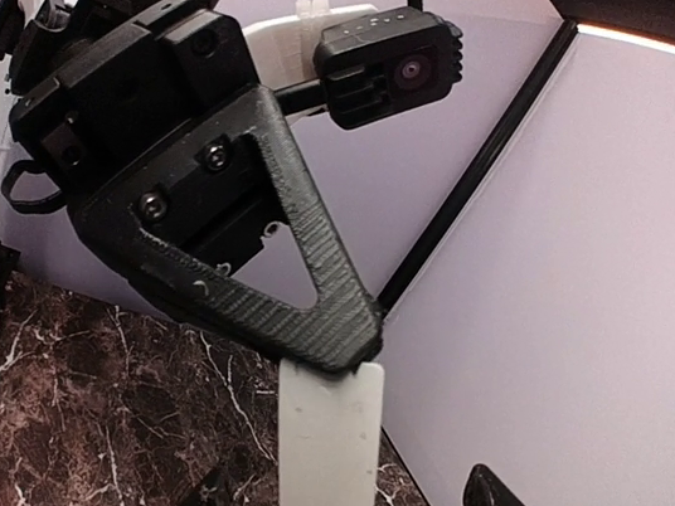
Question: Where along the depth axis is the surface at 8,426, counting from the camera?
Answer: Roughly 35.0 centimeters from the viewpoint.

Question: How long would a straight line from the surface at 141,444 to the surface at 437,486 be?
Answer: Around 51.7 centimeters, point to point.

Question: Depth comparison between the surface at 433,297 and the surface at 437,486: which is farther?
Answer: the surface at 433,297

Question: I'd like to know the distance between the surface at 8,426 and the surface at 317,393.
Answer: It's about 46.7 centimeters.

